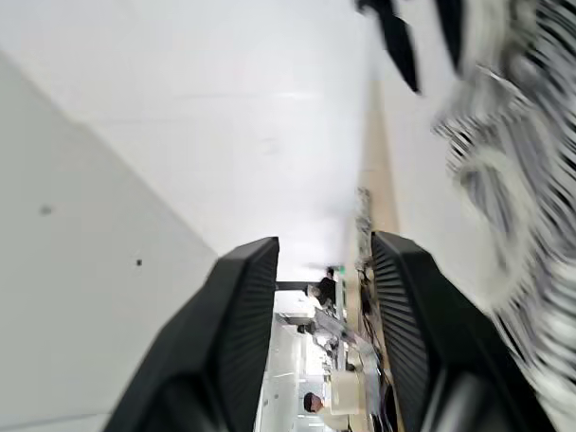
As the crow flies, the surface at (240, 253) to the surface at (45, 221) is 1.668 meters.
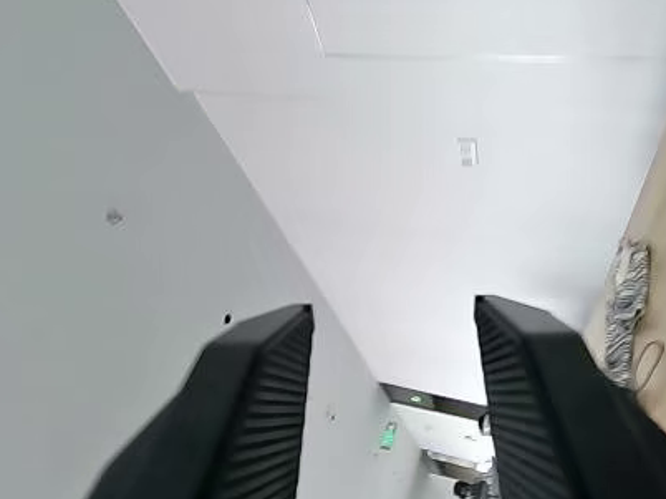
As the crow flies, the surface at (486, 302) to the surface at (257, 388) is 0.045 meters.
